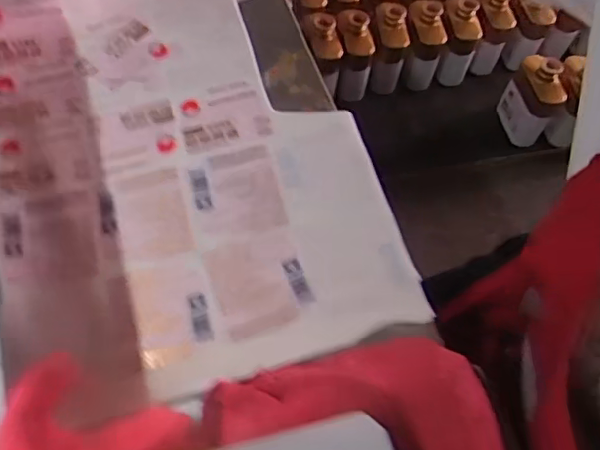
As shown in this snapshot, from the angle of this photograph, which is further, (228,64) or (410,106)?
(410,106)

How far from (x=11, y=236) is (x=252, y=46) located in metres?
0.257

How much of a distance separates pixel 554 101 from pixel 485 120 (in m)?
0.163

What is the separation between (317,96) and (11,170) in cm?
26.0

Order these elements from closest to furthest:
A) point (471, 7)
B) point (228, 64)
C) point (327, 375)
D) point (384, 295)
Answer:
point (327, 375), point (384, 295), point (228, 64), point (471, 7)

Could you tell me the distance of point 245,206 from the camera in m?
0.443

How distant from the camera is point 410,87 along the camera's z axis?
1.114 m

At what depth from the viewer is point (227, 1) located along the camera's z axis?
1.722 ft

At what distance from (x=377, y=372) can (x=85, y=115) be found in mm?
324

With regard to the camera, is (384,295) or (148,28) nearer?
(384,295)

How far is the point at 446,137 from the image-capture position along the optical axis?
1085 millimetres

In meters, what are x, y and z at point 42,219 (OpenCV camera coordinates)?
(-0.201, -0.004, 0.435)

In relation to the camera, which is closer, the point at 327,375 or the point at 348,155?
the point at 327,375

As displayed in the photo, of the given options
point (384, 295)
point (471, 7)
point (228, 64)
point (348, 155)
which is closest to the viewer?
point (384, 295)

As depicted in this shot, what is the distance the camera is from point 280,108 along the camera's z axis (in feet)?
1.570

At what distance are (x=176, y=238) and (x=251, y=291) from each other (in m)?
0.074

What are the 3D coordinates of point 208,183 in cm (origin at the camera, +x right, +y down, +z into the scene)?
(-7.4, -3.3, 45.1)

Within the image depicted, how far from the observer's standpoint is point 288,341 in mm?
387

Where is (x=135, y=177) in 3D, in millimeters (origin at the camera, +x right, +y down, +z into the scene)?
(-133, -38, 453)

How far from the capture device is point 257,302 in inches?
15.98

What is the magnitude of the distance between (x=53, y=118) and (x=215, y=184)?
0.157 metres

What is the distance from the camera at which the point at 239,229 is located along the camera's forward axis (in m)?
0.435

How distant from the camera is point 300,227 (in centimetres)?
43.4
